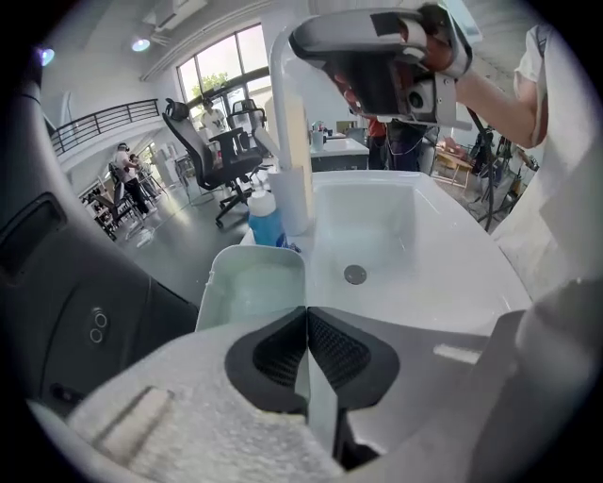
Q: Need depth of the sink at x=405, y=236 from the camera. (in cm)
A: about 36.1 cm
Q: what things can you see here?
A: there's a white sink, a pale tub, a bottle of blue liquid, black office chairs, some people, a railing and a gripper.
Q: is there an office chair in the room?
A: yes, there is.
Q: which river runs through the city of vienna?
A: the danube runs through vienna.
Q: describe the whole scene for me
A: a gripper with black fingertips is facing a white basin, with a pale tub and a bottle of blue liquid beside it. another handheld device is held up over the basin. behind that is a bright, open room with office chairs, big windows and a few people.
